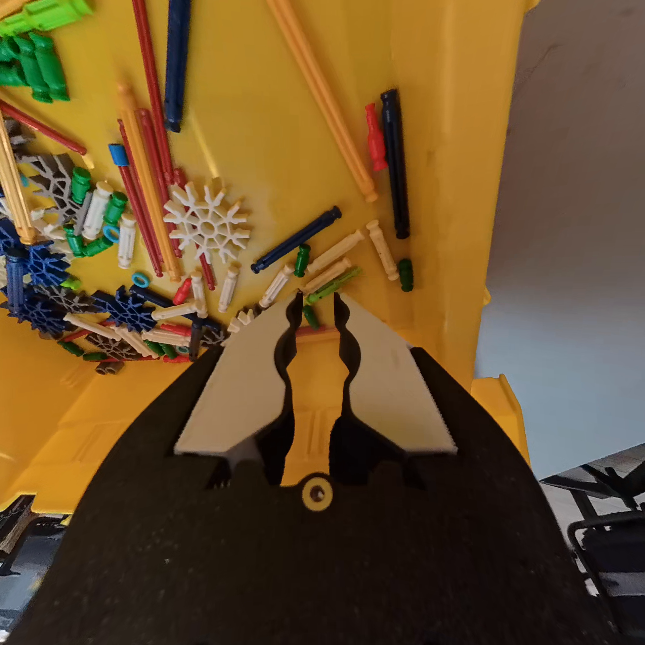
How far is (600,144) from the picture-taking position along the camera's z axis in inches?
4.07

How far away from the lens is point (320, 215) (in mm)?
125

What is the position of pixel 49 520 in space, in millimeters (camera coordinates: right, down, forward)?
(-2278, 1655, 2258)

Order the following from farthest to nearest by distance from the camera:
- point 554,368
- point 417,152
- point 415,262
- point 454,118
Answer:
point 554,368, point 415,262, point 417,152, point 454,118

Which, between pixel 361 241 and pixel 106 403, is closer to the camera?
pixel 361 241

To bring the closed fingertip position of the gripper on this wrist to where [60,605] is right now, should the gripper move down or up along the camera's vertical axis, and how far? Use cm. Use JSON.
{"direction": "down", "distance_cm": 5.8}

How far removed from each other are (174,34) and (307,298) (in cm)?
11.2

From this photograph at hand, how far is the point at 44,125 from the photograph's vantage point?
11.0 cm

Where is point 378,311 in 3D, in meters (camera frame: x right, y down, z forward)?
(0.034, -0.007, 0.164)

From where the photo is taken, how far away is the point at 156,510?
0.174 ft

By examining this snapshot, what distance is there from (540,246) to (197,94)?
6.44 inches

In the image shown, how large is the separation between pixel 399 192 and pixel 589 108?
69mm

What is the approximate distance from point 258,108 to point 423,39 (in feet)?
0.21

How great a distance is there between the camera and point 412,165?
0.10m

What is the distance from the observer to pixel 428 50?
0.204ft

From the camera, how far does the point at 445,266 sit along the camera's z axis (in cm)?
9.0

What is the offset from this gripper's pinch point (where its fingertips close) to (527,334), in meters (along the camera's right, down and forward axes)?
(0.129, 0.022, 0.018)

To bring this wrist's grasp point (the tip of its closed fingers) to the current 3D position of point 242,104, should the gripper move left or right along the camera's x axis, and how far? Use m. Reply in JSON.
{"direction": "left", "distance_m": 0.030}

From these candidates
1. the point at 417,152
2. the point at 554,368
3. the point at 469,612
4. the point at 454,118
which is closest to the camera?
the point at 469,612

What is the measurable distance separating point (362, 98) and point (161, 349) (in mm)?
199

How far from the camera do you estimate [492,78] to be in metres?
0.06

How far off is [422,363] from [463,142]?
6.2 centimetres

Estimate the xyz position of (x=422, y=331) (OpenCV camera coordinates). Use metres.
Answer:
(0.055, 0.005, 0.149)

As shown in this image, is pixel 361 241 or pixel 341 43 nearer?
pixel 341 43

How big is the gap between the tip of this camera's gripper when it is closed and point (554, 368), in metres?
0.17

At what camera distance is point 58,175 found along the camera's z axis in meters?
0.12

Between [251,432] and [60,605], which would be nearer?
[60,605]
